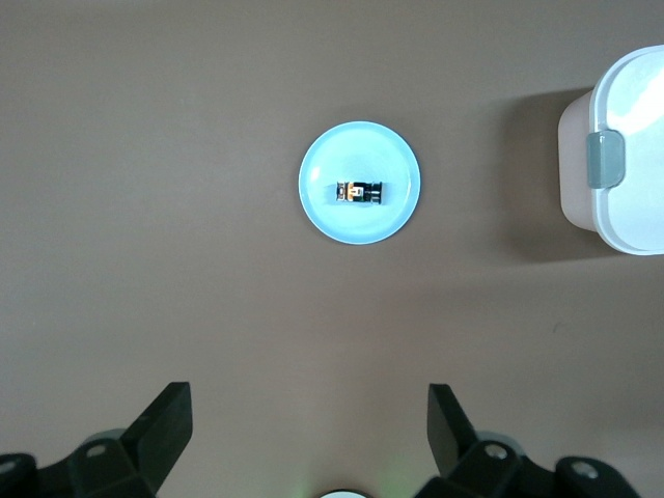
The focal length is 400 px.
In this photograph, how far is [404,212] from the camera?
0.623 m

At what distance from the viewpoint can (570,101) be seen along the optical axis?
0.601 m

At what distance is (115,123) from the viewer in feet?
2.098

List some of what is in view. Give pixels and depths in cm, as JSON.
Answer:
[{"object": "orange switch", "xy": [360, 192], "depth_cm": 60.2}, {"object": "light blue plate", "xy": [332, 156], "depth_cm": 62.2}, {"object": "white box", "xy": [632, 197], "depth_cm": 46.8}]

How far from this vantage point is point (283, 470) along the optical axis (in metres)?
0.713

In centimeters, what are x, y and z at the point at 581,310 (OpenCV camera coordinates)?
(39.8, 9.3, 64.5)

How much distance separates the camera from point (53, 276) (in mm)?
682

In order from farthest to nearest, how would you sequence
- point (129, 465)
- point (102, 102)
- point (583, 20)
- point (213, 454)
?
point (213, 454) > point (102, 102) > point (583, 20) > point (129, 465)

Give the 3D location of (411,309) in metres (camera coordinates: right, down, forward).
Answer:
(0.125, 0.092, 0.659)

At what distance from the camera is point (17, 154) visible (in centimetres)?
65.4

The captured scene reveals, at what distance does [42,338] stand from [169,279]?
0.856 ft

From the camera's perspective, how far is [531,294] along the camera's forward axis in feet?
2.117

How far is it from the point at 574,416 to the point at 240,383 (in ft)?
1.869

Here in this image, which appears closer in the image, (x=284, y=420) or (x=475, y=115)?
(x=475, y=115)

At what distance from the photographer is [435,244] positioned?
642mm

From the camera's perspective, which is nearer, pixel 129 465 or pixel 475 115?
pixel 129 465

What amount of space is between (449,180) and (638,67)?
258 millimetres

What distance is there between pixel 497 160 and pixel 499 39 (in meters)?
0.176
